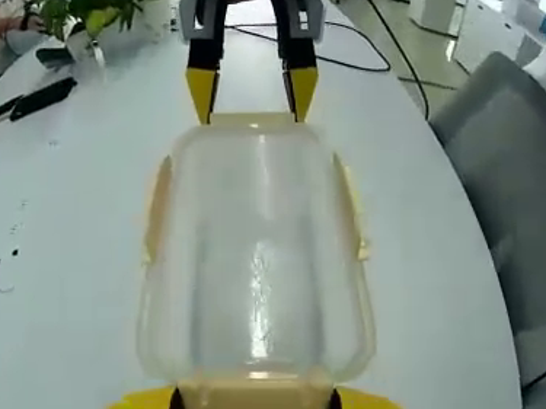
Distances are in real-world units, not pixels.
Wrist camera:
Question: If I drew a straight line from the spot at pixel (489, 288) to the spot at pixel (417, 386), how long would it be?
Answer: 14cm

Question: If I drew a straight line from the spot at pixel (457, 77) to the spot at pixel (345, 38), how long would it be?
Answer: 217cm

Question: If I drew a straight line from the spot at pixel (58, 243) to the spot at pixel (372, 104), how long would it be?
Answer: 48cm

